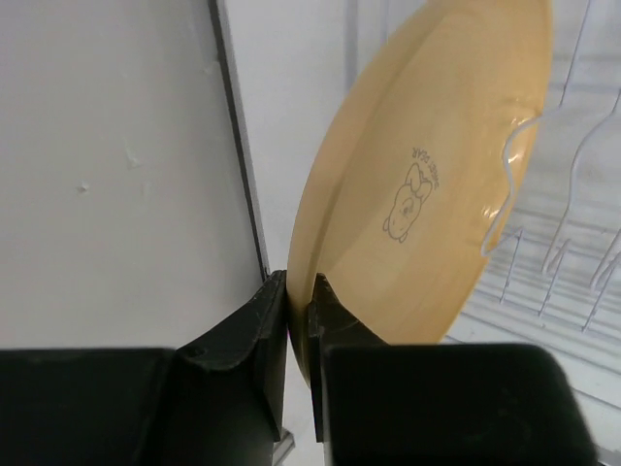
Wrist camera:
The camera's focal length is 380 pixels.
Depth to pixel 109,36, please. 0.371 m
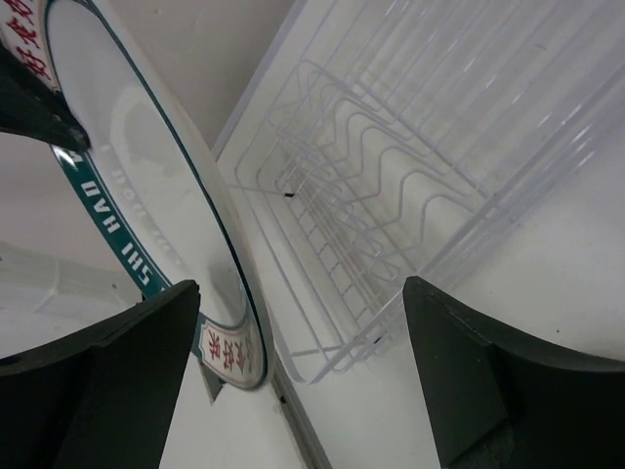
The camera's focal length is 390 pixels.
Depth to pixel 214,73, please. 0.682 m
